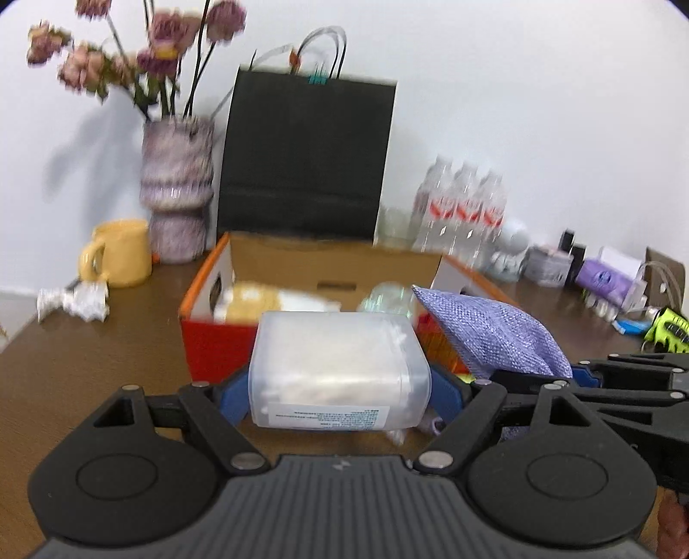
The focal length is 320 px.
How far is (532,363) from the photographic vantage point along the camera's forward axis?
14.9 centimetres

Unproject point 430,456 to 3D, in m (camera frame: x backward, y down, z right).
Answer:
(-0.061, 0.036, 0.019)

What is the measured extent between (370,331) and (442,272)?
37.1 cm

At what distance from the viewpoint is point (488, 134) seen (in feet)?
1.91

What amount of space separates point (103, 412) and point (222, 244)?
33.5 centimetres

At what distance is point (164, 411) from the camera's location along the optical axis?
83 mm

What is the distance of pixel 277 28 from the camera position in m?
0.44

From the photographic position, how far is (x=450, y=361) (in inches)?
10.99

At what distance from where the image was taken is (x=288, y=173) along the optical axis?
46.6cm

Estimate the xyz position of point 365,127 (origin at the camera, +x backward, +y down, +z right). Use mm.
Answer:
(-448, -246, 34)

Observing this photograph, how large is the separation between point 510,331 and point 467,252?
0.53m

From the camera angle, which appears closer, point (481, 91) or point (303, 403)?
point (303, 403)

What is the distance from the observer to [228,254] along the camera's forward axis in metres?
0.41

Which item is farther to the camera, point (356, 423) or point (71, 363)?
point (71, 363)

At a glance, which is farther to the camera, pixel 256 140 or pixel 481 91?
pixel 481 91

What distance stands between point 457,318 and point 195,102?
1.914ft

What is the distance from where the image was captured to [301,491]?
5.0 centimetres

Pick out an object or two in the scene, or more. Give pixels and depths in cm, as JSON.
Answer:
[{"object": "flower vase", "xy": [177, 189], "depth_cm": 43.4}, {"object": "black paper bag", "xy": [306, 159], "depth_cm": 46.1}, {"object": "open cardboard box", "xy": [207, 280], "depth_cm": 29.9}, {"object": "translucent plastic box", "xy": [338, 370], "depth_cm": 12.1}]
